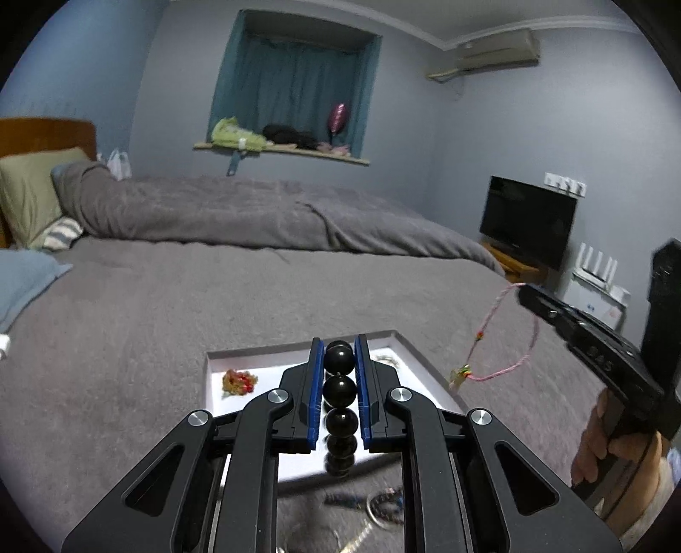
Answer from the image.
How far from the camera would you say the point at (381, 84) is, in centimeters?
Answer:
Approx. 198.1 cm.
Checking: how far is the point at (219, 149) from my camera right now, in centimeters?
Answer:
Approx. 184.5 cm.
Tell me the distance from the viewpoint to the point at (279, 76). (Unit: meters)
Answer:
Approx. 2.125 m.
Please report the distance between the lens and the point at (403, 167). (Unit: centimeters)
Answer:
Approx. 243.5 cm.
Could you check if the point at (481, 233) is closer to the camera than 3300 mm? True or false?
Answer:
True.
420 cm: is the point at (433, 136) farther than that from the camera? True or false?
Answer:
False.
